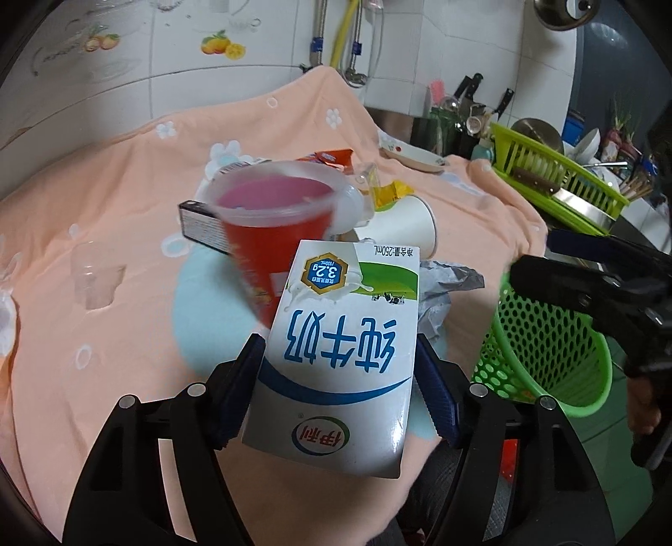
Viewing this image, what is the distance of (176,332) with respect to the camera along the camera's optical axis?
181mm

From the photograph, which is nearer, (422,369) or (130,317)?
(422,369)

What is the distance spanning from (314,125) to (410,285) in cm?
50.2

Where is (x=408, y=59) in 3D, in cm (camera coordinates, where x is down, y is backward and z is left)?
(-61.4, -54.3, -20.3)

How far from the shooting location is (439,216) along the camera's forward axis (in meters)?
0.38

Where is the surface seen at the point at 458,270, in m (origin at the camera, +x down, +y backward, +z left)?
(-0.001, -0.182, -0.092)

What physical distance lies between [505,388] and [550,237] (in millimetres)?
198

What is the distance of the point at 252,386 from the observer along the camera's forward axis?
0.302 feet

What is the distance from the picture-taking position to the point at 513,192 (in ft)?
1.51

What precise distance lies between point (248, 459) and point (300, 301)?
4.23 inches

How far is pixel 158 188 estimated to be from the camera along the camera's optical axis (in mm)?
329

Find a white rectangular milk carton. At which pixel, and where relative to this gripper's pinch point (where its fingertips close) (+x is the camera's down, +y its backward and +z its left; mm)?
(340, 357), offset (-1, 34, -1)

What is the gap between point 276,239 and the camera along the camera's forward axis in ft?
0.44

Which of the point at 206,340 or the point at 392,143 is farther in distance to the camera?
the point at 392,143

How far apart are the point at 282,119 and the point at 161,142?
0.25 meters

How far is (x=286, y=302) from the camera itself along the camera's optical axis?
0.11 metres

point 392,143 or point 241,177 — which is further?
point 392,143

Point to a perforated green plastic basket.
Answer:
(542, 344)

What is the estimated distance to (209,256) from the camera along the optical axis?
0.26 m
